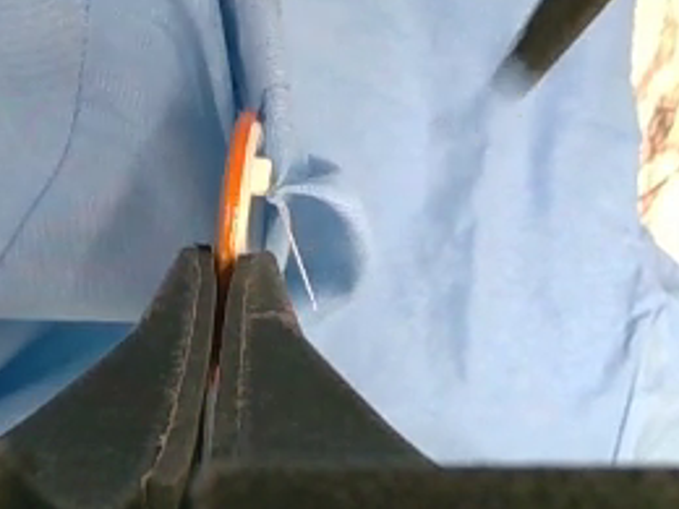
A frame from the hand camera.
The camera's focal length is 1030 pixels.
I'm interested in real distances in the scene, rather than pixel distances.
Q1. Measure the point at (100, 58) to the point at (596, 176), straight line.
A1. about 26.3 cm

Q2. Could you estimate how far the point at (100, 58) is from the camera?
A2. about 18.2 cm

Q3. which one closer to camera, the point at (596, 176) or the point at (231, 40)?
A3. the point at (231, 40)

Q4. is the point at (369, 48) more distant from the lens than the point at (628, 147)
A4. no

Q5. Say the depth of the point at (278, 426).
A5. about 8.6 cm

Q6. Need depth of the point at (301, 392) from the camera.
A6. about 9.4 cm

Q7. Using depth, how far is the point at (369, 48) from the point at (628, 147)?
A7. about 13.0 cm

